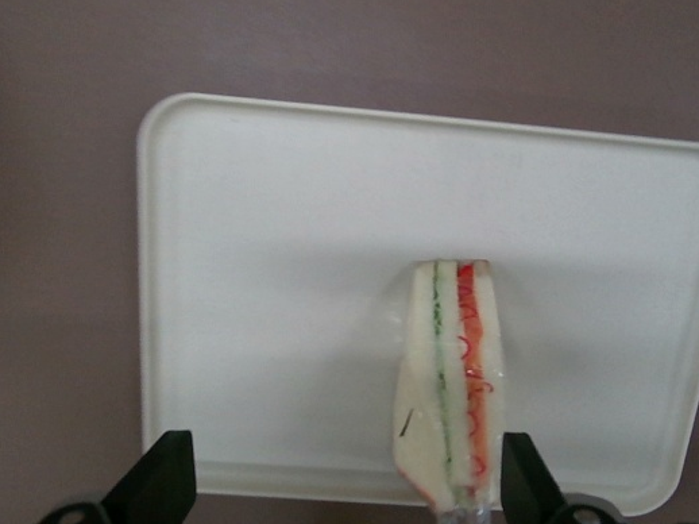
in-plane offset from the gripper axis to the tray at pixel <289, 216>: Left 51 millimetres, then up 58 millimetres.
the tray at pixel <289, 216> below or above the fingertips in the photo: Above.
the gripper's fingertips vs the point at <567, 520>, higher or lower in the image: Higher.
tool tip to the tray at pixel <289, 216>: 195 millimetres.
